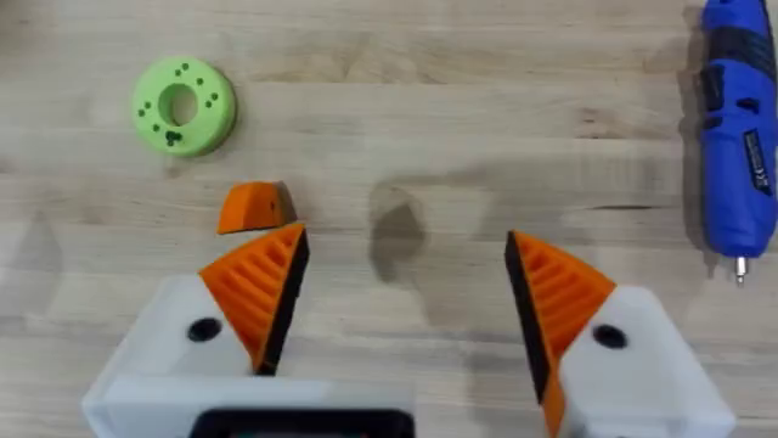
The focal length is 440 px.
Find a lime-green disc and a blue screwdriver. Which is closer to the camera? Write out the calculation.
Lime-green disc: pixel (179, 73), depth ≈ 39.7 cm
Blue screwdriver: pixel (738, 72), depth ≈ 33.8 cm
Compare the depths: 33.8 < 39.7
Answer: blue screwdriver
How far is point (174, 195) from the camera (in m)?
0.414
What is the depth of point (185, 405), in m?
0.113
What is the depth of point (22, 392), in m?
0.431
